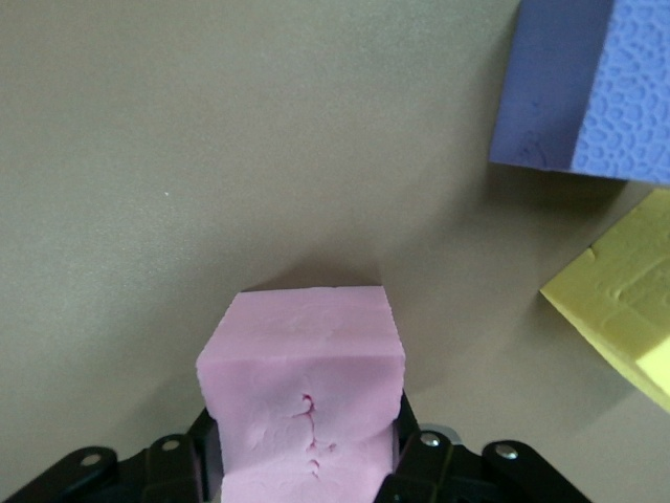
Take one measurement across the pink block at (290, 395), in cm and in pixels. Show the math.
Physical span ≈ 6.0 cm
Opposite edges: (203, 395), (401, 395)
Apparent span = 401 - 203 = 198 px
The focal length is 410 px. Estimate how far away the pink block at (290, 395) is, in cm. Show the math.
Depth = focal length × physical span / apparent span = 410 × 6.0 / 198 = 12.4 cm
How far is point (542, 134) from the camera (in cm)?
12.1
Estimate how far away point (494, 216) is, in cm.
16.8
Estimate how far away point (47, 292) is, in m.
0.176
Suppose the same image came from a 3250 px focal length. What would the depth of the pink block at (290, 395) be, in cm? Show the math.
Depth = focal length × physical span / apparent span = 3250 × 6.0 / 198 = 98.5 cm
